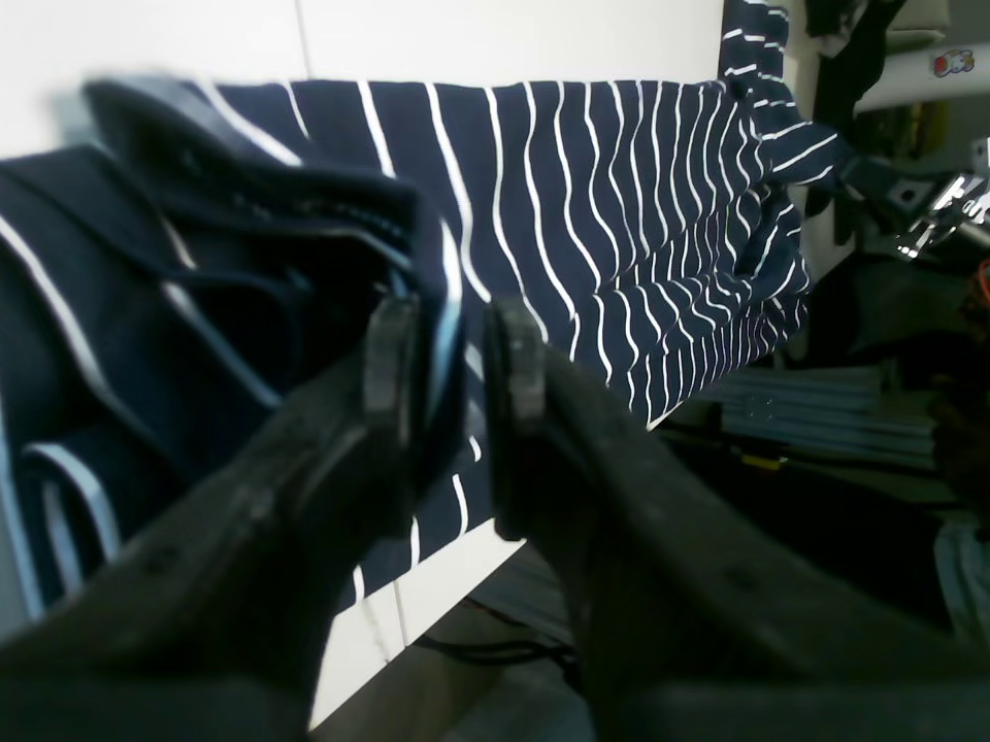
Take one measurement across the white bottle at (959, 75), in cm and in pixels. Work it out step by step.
Physical size: about 6.3 cm
Edges: (956, 46), (962, 96)
Apparent size = sqrt((962 - 956)^2 + (96 - 46)^2) = 50 px
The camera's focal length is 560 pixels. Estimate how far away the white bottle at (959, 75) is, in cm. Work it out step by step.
Depth = focal length * physical size / apparent size = 560 * 6.3 / 50 = 70.6 cm
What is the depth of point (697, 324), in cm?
37.5
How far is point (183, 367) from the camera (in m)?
0.12
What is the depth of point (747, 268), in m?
0.45
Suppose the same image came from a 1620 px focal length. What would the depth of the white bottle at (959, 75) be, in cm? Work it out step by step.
Depth = focal length * physical size / apparent size = 1620 * 6.3 / 50 = 204.1 cm
